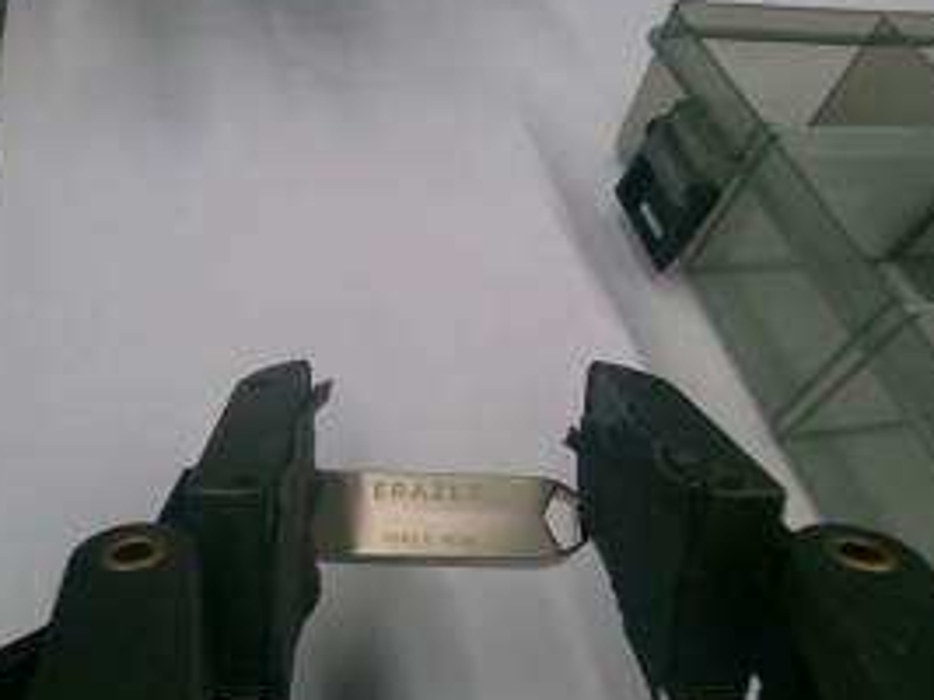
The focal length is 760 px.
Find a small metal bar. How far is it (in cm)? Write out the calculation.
Pixel: (393, 519)
Edge pixels: (448, 565), (450, 474)
Apparent size = √((450 − 448)² + (565 − 474)²) = 91 px
Actual size ≈ 1.1 cm
Depth = focal length × actual size / apparent size = 760 × 1.1 / 91 = 9.2 cm
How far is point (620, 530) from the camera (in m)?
0.084
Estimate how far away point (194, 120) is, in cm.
19.9
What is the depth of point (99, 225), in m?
0.173
